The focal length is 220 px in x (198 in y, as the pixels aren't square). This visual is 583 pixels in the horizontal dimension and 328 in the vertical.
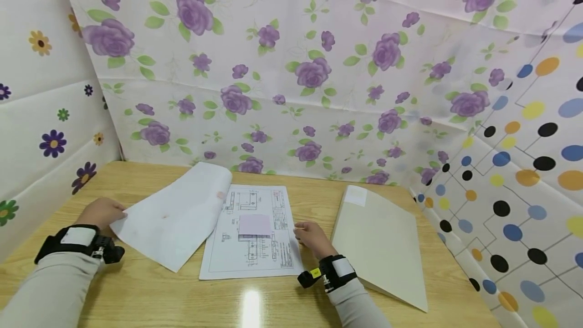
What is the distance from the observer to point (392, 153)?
2.480ft

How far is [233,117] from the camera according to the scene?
2.039ft

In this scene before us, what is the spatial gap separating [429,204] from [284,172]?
49.0 cm

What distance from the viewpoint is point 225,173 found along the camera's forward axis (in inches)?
25.54

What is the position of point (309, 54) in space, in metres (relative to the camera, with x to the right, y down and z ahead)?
(0.039, -0.288, 0.527)

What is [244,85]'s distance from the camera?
56.7 cm

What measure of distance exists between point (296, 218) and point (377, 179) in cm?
37.3

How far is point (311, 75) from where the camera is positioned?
1.825 ft

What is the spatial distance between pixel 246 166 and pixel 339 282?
46.0 cm

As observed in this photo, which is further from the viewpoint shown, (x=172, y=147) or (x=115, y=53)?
(x=172, y=147)

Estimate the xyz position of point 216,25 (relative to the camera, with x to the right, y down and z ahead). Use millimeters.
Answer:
(-170, -339, 491)

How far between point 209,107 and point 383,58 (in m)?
0.465

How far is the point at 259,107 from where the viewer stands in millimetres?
608

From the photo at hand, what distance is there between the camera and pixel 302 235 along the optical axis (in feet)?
1.615

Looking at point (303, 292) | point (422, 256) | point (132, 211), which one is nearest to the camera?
point (303, 292)

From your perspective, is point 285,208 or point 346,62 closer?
point 346,62

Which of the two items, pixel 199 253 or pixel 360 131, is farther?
pixel 360 131

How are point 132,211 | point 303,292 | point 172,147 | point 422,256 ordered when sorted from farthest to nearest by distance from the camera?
point 172,147 → point 422,256 → point 132,211 → point 303,292

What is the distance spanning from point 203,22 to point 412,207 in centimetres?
83.7

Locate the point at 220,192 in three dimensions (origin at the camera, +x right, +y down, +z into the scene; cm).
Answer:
(-19.5, 8.4, 60.0)

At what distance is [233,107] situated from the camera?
601mm

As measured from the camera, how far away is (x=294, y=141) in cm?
68.8

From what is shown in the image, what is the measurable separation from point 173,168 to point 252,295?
469mm
